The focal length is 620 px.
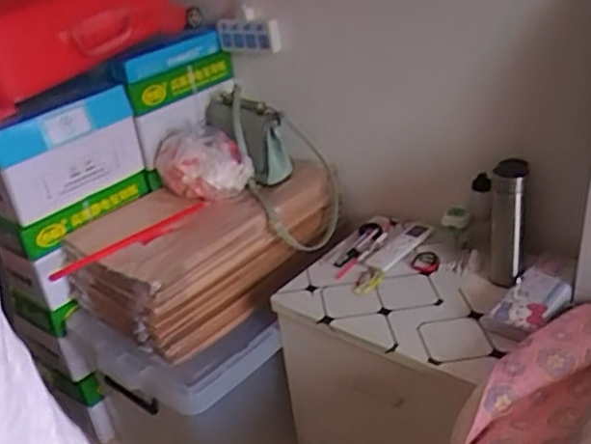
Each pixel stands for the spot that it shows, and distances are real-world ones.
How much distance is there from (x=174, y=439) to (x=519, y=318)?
29.21 inches

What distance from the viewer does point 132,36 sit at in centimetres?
132.9

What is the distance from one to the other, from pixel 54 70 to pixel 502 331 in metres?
1.01

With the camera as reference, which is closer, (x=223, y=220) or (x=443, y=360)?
(x=443, y=360)

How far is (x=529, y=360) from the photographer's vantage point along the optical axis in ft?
2.96

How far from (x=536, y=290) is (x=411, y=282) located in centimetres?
22.9

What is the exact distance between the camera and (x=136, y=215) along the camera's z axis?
146.3 cm

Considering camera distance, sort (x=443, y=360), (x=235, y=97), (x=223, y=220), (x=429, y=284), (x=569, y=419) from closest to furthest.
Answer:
(x=569, y=419) → (x=443, y=360) → (x=429, y=284) → (x=223, y=220) → (x=235, y=97)

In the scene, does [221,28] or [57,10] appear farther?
[221,28]

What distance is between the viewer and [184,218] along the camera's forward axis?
1.36m

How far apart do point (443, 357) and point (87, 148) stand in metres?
0.90

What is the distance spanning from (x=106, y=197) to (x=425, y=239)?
721 mm

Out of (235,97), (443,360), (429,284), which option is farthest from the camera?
(235,97)

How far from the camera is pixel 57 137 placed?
52.32 inches

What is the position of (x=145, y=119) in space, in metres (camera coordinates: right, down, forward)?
(-0.352, -0.240, 1.462)

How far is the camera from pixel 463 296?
3.680ft

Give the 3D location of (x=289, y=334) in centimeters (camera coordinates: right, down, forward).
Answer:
(-1.1, 22.2, 123.2)

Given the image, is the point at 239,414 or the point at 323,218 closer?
the point at 239,414

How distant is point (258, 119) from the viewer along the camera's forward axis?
58.05 inches

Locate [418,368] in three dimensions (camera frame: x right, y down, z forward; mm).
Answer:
(200, 237, 1012)

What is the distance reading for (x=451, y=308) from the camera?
1094 mm

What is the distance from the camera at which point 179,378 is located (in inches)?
45.11

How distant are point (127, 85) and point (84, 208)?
0.996 feet
